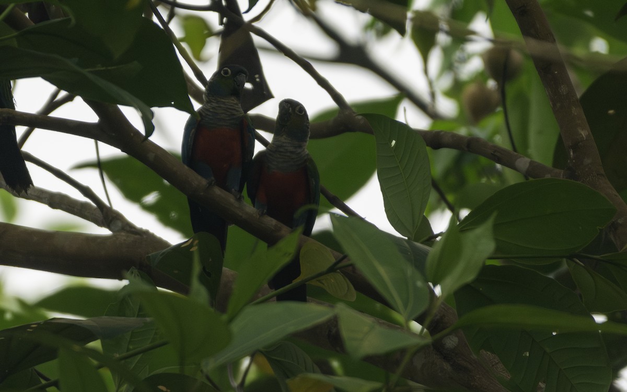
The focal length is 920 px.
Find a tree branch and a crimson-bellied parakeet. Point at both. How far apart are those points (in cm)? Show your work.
Tree branch: pixel (430, 141), depth ≈ 99.4 cm
Crimson-bellied parakeet: pixel (287, 184), depth ≈ 122.0 cm
Difference across the image ≈ 16.8 cm
Depth difference = 122.0 - 99.4 = 22.6 cm
Straight-line distance = √(difference across the image² + depth difference²) = √(16.8² + 22.6²) = 28.2 cm
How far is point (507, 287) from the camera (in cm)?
80.8
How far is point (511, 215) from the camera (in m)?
0.756
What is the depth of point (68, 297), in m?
1.049
